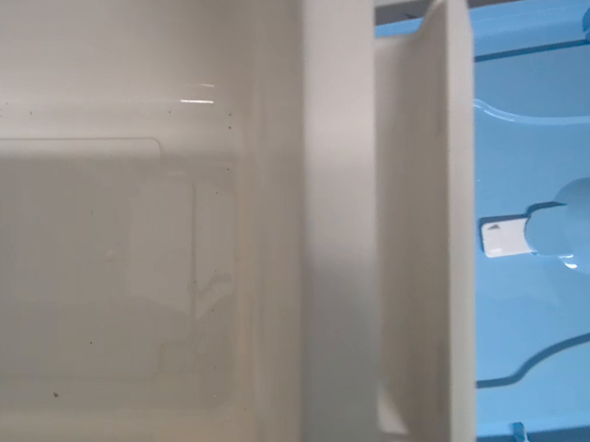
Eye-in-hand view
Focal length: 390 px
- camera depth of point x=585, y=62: 10 in
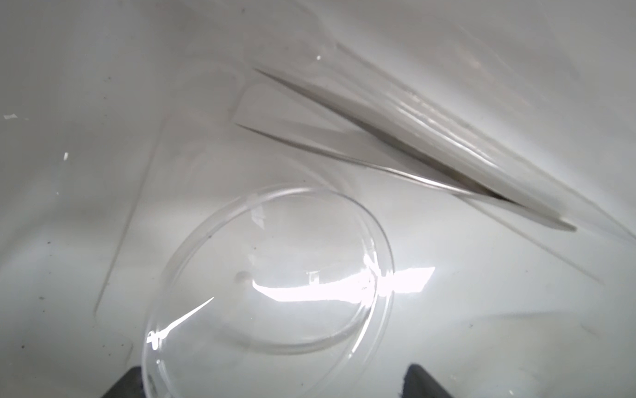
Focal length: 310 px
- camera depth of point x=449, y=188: 5 in
